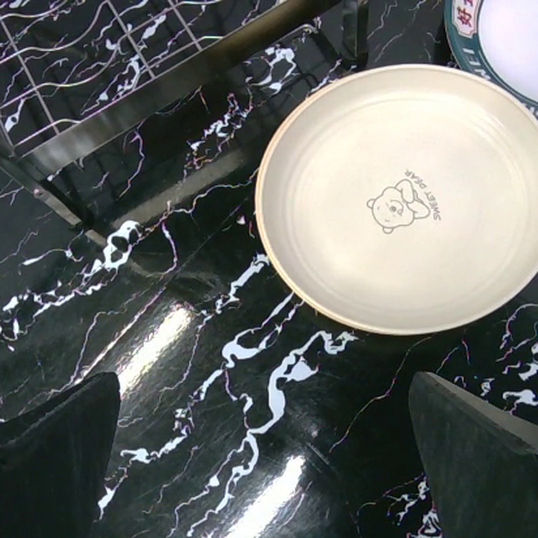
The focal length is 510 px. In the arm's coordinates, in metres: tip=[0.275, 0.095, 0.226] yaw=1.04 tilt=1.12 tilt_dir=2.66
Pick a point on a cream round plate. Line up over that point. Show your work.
Cream round plate: at (410, 188)
Where the gripper would land: (301, 420)
Offset right in the picture ~ 0.085 m
Offset up in the picture ~ 0.165 m
Picture right, in the arm's axes = (cos(yaw), sin(yaw)) = (cos(1.04), sin(1.04)) = (0.506, 0.862)
Picture up, in the arm's axes = (-sin(yaw), cos(yaw)) = (-0.862, 0.506)
Move = offset right * picture right + offset up * picture up = 0.085 * (0.506, 0.862) + 0.165 * (-0.862, 0.506) = (-0.099, 0.157) m
New position = tip + move = (0.275, 0.095) + (-0.099, 0.157) = (0.176, 0.252) m
Distance to move = sqrt((-0.099)**2 + 0.157**2) = 0.186 m
Lined up before moving (within 0.02 m)? 0.186 >= 0.02, so no
